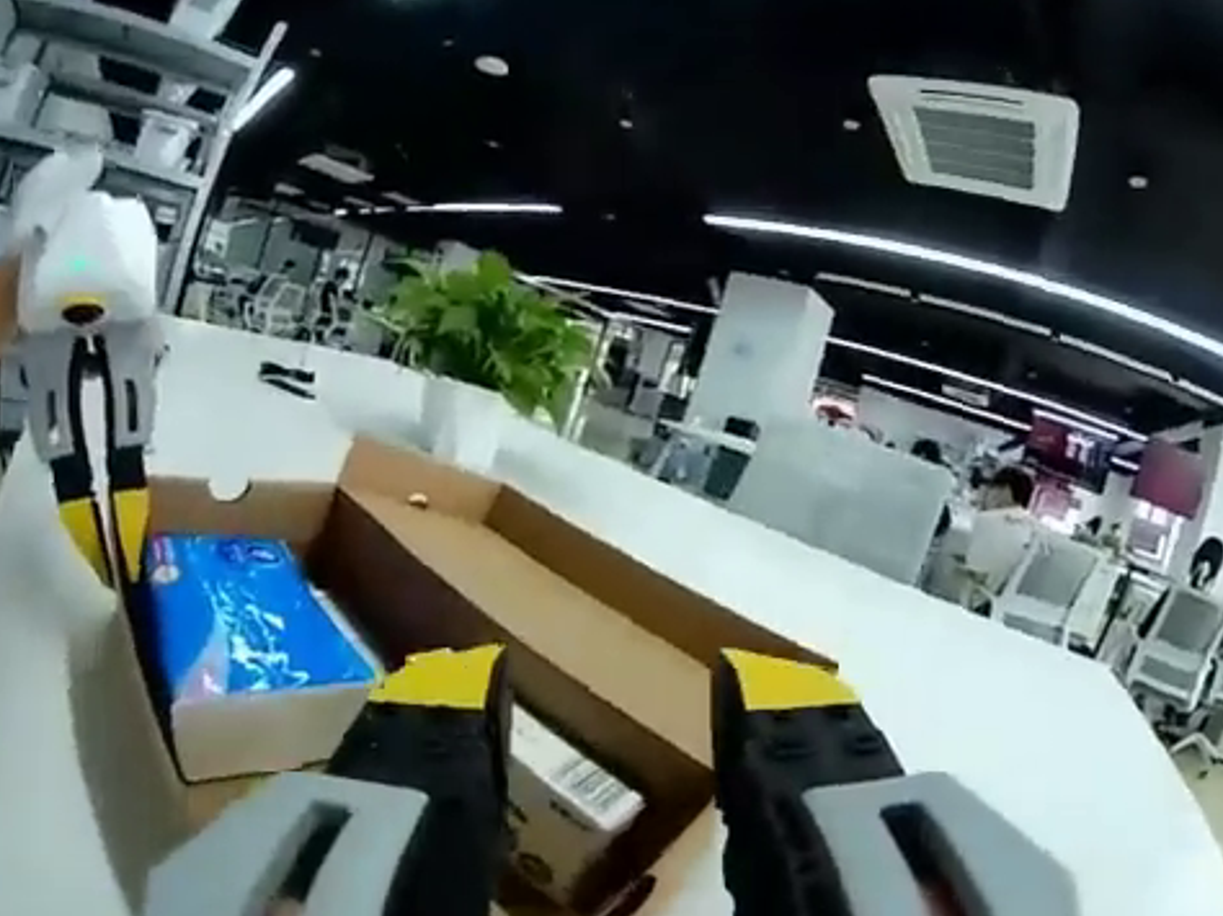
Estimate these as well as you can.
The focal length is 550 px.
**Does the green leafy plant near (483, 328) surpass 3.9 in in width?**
Yep

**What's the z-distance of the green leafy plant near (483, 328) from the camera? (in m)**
Around 0.79 m

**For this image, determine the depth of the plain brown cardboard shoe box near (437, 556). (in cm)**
Around 29 cm

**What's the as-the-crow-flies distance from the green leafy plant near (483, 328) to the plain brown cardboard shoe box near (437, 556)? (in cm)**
Around 54 cm

